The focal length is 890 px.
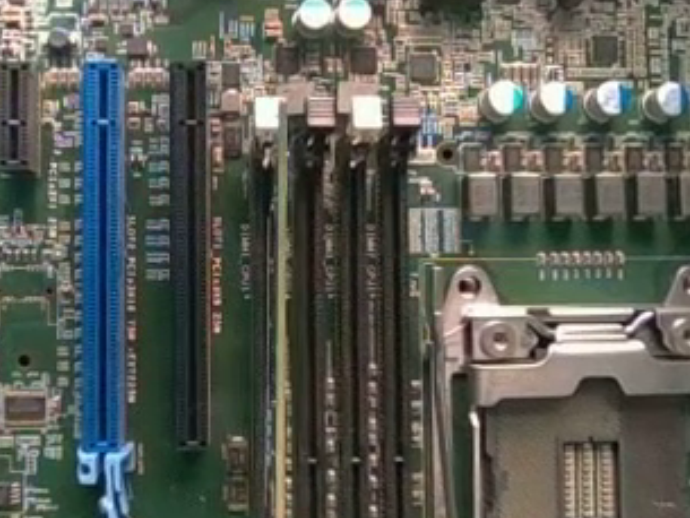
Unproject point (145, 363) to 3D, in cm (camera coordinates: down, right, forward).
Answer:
(2.5, -4.8, 21.0)

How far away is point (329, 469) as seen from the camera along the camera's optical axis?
8.42 inches

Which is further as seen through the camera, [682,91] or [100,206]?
[682,91]

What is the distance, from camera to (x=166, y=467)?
0.690ft

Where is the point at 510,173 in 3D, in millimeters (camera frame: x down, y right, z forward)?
(-21, 39, 222)

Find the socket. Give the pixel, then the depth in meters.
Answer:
[600,480], 0.225 meters

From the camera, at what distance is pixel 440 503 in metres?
0.22

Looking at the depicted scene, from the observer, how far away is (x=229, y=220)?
0.21 metres

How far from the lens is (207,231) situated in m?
0.21

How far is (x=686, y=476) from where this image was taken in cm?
22.8

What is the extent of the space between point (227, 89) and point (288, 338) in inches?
2.44

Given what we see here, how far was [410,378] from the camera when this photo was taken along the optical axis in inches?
8.61

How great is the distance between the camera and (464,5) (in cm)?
22.5

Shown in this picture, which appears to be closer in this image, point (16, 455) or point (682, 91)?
point (16, 455)

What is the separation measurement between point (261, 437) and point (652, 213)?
0.11 meters

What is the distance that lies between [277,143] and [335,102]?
0.067 ft
